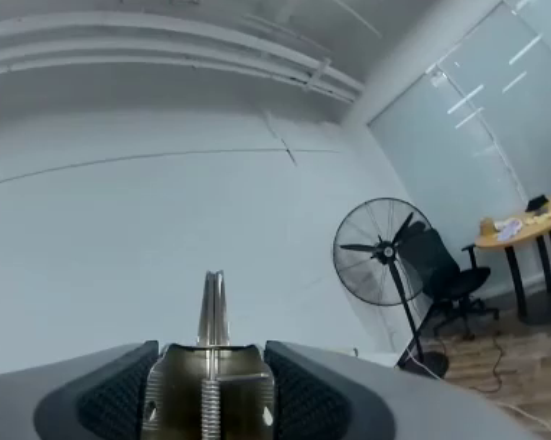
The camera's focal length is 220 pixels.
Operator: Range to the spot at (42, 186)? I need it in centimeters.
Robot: 71.6
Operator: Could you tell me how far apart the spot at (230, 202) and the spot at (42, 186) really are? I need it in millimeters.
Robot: 1108
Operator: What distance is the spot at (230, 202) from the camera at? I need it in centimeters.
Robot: 136.7
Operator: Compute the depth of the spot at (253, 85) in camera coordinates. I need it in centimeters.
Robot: 234.9
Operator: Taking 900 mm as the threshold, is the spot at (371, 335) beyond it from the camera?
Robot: Yep.
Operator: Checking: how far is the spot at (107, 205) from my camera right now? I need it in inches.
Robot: 35.5
